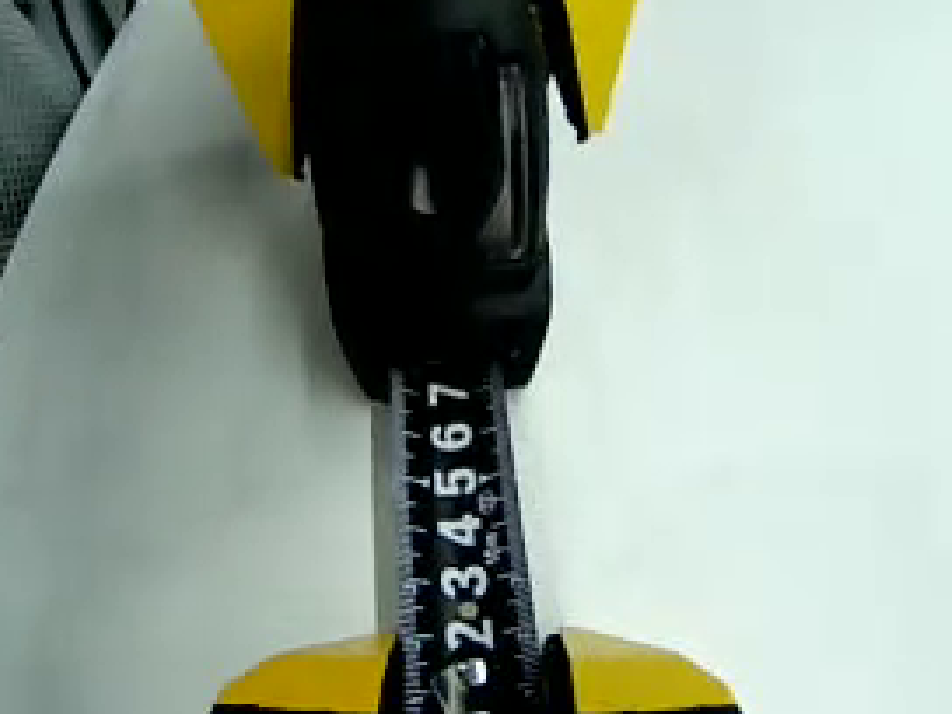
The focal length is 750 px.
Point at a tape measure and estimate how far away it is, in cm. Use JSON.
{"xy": [470, 638], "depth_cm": 11.5}
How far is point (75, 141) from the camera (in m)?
0.233
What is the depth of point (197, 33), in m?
0.277
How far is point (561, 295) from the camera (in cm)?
18.0
